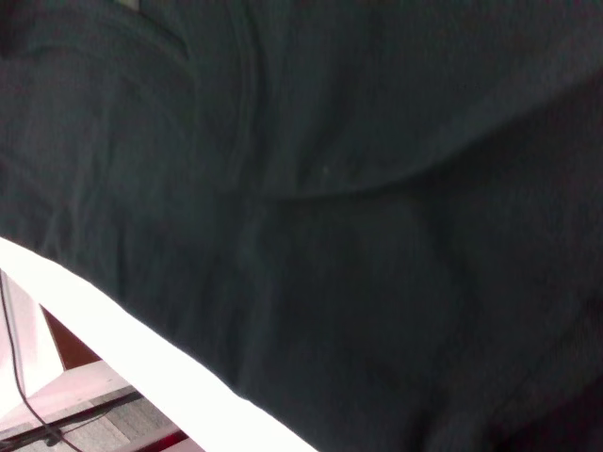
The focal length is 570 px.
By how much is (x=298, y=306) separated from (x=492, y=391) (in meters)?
0.090

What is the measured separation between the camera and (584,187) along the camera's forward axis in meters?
0.197

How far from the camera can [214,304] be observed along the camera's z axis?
0.290 meters

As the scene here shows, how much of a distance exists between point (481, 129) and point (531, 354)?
84 millimetres

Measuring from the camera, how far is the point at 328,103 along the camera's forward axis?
24.4cm

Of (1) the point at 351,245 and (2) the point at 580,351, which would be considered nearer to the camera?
(2) the point at 580,351

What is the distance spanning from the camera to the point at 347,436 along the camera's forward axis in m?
0.246

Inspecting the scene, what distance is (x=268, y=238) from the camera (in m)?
0.267

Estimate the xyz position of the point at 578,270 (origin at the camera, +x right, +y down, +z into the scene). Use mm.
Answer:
(94, 15, 200)

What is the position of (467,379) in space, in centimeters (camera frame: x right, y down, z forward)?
(6.2, 5.9, 22.1)

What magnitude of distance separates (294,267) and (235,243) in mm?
37

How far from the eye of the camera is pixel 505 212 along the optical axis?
211 mm

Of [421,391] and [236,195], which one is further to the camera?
[236,195]

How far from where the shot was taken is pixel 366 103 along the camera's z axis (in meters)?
0.239

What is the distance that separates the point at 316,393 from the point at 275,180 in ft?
0.320

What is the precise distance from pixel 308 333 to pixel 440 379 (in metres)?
0.062

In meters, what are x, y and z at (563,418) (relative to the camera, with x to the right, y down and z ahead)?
(0.092, 0.069, 0.208)

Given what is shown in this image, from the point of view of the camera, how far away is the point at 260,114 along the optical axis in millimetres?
264

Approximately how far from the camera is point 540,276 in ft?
0.676

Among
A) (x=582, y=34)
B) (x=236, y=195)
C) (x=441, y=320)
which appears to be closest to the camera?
(x=582, y=34)

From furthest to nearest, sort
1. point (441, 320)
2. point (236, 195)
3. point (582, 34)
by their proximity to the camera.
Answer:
point (236, 195) → point (441, 320) → point (582, 34)

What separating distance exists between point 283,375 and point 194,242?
0.083m

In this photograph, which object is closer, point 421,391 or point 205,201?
point 421,391
